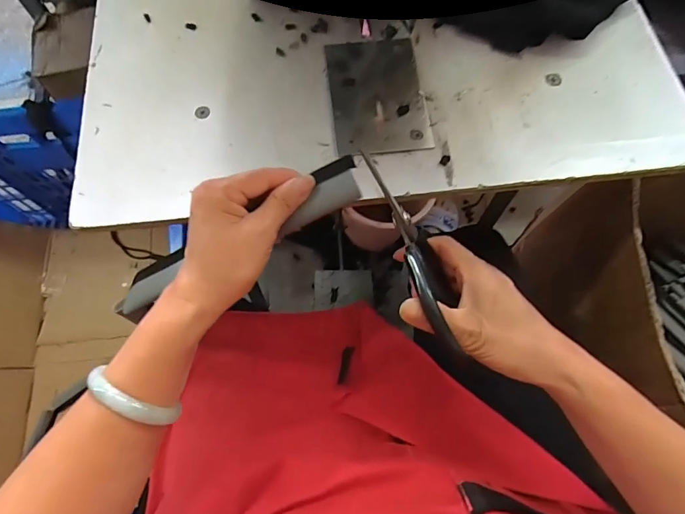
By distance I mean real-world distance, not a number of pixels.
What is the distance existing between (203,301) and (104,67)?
1.050 feet

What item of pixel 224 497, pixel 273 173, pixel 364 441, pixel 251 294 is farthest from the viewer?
pixel 251 294

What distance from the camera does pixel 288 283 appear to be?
1.020 metres

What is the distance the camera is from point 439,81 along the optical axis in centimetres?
41.6

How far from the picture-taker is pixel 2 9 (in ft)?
4.324

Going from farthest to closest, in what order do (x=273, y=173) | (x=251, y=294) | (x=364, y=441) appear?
(x=251, y=294) > (x=364, y=441) > (x=273, y=173)

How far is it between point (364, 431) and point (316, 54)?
1.321ft

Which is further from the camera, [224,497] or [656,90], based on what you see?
[656,90]

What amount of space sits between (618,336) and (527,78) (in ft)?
0.926

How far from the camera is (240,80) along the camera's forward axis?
41.1 cm

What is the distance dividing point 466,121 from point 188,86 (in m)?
0.288

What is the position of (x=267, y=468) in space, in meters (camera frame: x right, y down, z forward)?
(-0.073, 0.201, 0.374)

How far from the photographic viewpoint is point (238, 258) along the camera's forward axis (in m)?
0.272

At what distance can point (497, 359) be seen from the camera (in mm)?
280

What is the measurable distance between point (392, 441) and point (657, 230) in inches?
29.53

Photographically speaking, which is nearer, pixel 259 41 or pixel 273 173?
pixel 273 173

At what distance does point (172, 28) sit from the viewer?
1.420ft

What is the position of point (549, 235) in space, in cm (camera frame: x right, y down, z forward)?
(31.7, -3.3, 63.5)

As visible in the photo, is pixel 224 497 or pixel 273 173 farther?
pixel 224 497

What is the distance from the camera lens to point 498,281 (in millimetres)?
301

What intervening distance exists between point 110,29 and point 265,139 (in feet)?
0.763

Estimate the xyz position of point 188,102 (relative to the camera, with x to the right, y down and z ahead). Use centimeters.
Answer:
(-16.0, -15.9, 40.0)

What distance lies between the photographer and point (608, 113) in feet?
1.331
